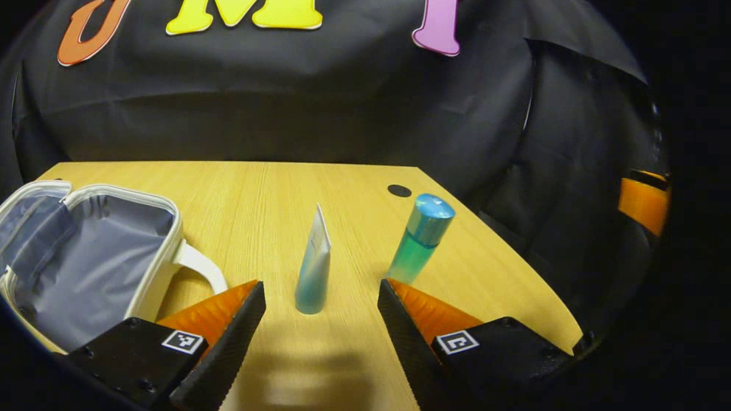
- Say whether the spot at column 194, row 312 sits closer to the lens than the spot at column 475, row 69 does.
- Yes.
- Say whether the spot at column 175, row 154 sits closer to the lens than the spot at column 425, row 113 does.
- Yes.
- Say whether the spot at column 381, row 359 sits closer to the lens than the spot at column 437, row 49 does.
- Yes.
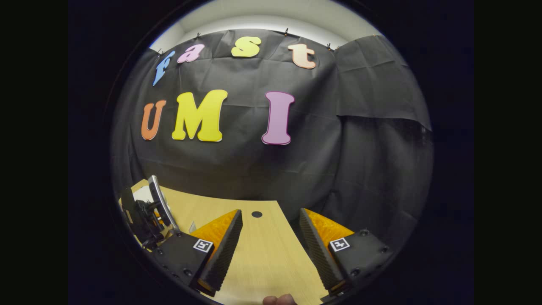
- Say whether the spot at column 176, row 214 sits closer to the lens than the spot at column 316, row 162 does.
- Yes.
